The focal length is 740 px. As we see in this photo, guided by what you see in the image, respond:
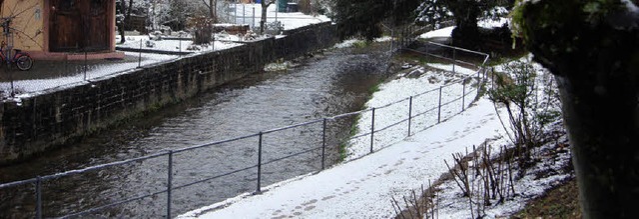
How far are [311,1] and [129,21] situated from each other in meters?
28.6

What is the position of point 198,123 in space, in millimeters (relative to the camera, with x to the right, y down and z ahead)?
(-3578, 412, 21750)

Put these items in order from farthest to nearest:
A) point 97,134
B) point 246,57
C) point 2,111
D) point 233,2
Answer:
1. point 233,2
2. point 246,57
3. point 97,134
4. point 2,111

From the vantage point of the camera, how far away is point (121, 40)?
32.1 meters

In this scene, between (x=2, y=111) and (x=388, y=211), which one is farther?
(x=2, y=111)

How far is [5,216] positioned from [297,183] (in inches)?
199

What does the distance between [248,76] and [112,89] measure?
1196cm

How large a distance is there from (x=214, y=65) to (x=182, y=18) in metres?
14.8

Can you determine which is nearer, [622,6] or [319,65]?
[622,6]

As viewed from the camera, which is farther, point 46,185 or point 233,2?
point 233,2

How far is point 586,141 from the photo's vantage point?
3.23 m

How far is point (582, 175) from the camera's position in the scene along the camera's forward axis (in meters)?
3.32

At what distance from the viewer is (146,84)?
23578 millimetres

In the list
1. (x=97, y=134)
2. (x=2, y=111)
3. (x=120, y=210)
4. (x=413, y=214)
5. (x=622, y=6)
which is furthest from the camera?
(x=97, y=134)

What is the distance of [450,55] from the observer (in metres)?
32.3

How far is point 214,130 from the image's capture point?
20.5 metres

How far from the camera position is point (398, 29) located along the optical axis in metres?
39.3

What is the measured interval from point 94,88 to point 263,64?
1583 centimetres

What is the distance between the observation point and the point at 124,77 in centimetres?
2219

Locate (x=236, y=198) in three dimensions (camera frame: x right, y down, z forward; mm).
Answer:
(-1218, 1298, 10773)

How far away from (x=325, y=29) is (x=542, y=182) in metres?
39.2

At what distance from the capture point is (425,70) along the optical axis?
29.4 m

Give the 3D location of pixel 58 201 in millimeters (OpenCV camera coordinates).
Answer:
(-4750, 1671, 13414)
